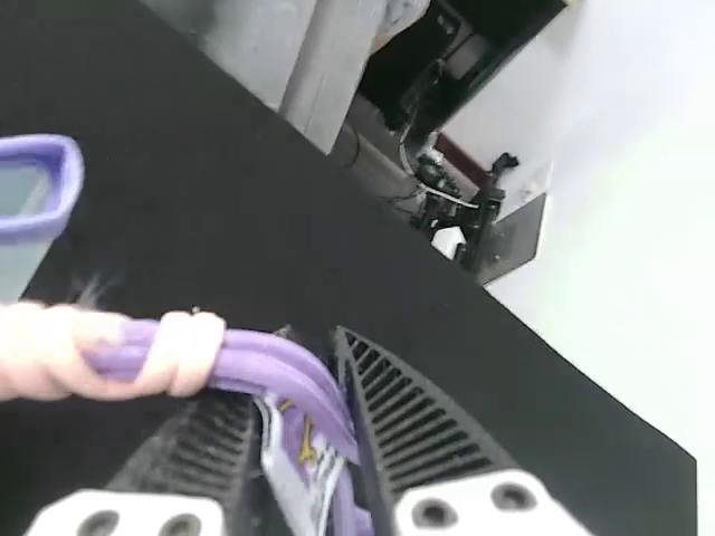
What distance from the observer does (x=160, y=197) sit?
38.1cm

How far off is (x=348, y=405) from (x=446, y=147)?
180.2cm

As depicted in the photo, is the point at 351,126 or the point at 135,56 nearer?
the point at 135,56

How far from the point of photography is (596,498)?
475mm

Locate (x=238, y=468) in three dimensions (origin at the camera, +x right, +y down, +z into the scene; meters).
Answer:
(-0.020, 0.036, 0.089)

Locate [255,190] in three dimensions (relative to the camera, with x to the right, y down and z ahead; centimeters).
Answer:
(-8.1, -6.1, 43.0)

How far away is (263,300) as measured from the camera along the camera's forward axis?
0.386 m

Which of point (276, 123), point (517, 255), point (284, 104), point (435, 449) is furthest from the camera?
point (517, 255)

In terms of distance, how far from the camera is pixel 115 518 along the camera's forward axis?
7.2 cm

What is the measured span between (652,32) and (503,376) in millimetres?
1190

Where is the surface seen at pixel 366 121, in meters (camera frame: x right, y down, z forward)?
(0.058, -0.496, 1.775)

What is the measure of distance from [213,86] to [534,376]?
1.354ft

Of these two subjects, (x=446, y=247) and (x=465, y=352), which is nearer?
(x=465, y=352)

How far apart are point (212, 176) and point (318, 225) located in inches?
3.89

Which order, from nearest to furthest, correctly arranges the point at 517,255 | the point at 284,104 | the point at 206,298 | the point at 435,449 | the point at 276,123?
the point at 435,449 < the point at 206,298 < the point at 276,123 < the point at 284,104 < the point at 517,255

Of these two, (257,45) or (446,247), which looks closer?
(257,45)

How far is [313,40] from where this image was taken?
596 millimetres

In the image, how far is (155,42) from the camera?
1.470 feet

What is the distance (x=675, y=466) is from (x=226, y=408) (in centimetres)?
63.1

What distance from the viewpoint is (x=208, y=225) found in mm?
392

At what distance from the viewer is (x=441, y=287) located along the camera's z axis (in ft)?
1.622

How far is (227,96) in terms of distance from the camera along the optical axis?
463mm

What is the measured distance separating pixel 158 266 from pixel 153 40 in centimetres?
22.1
